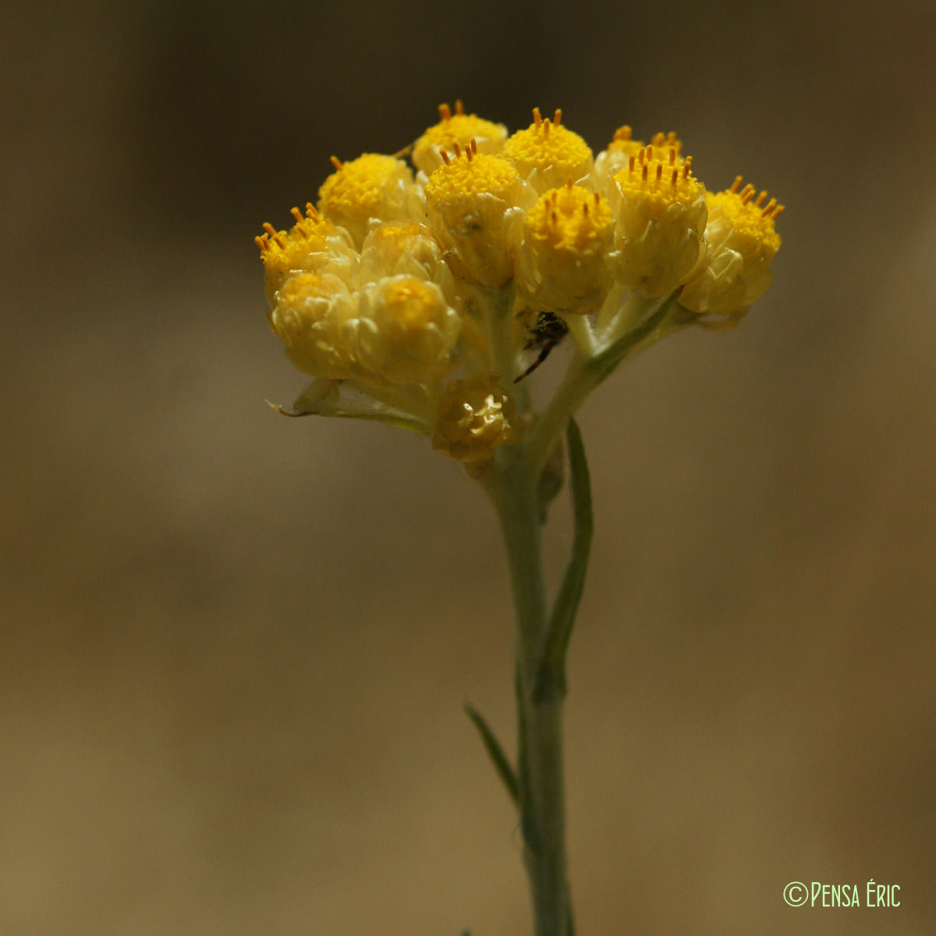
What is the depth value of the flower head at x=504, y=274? 0.069 meters
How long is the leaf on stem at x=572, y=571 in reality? 0.014 meters
